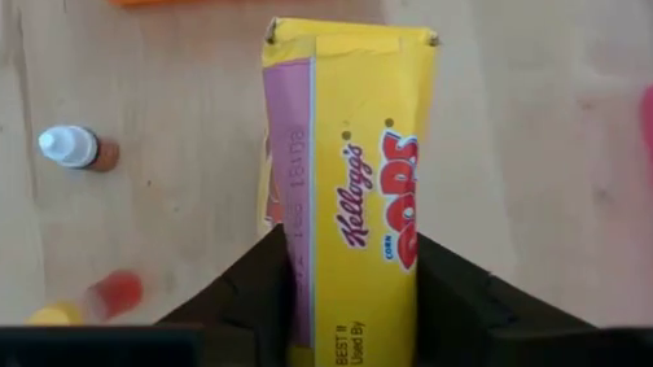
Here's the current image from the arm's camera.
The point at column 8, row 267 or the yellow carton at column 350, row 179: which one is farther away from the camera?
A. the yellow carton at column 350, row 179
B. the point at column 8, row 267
B
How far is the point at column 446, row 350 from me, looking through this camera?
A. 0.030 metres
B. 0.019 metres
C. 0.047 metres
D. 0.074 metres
D
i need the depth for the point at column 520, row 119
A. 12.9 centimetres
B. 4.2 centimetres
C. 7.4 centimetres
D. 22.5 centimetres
D
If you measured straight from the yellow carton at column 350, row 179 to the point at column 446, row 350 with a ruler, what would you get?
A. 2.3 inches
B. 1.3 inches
B
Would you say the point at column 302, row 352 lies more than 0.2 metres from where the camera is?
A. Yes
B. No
B
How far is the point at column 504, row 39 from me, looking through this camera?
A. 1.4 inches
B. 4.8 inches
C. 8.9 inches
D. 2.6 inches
C
